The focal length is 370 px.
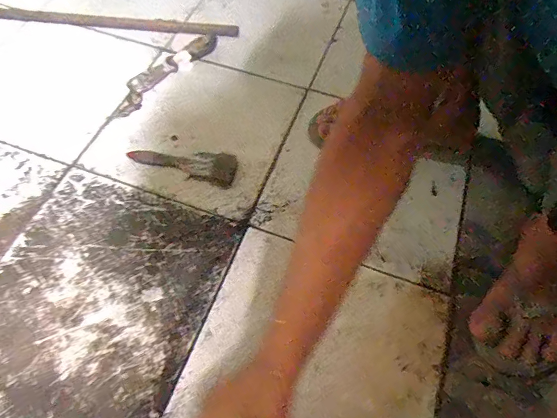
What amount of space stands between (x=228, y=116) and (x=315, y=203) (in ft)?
0.766

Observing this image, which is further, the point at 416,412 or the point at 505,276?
the point at 505,276

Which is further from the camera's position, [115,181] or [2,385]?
[115,181]

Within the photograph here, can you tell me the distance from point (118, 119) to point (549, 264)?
686 millimetres

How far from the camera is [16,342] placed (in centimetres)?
46.4

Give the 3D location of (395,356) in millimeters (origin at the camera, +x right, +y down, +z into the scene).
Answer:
(148, 186, 473)

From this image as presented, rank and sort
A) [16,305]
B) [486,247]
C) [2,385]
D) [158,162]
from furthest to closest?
[158,162]
[486,247]
[16,305]
[2,385]

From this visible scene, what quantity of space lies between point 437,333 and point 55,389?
0.475m

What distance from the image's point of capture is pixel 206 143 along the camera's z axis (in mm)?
616

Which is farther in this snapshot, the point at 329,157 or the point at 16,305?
the point at 329,157

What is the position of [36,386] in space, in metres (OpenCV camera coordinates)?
(-0.289, 0.211, 0.439)

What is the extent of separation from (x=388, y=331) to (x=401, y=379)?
57mm

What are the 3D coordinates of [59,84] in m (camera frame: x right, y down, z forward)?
(-0.499, -0.282, 0.838)

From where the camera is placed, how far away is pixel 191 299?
0.498 m

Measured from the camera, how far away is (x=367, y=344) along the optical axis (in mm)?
478

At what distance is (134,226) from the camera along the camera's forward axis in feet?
1.796

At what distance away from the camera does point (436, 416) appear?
438 mm

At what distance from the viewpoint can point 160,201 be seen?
0.568 meters

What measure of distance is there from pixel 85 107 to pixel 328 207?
733 millimetres

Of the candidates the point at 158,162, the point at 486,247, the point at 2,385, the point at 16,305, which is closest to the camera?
the point at 2,385

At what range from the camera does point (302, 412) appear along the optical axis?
44.1cm

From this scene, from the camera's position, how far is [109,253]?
0.524 meters

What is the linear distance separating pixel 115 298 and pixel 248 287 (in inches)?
6.99
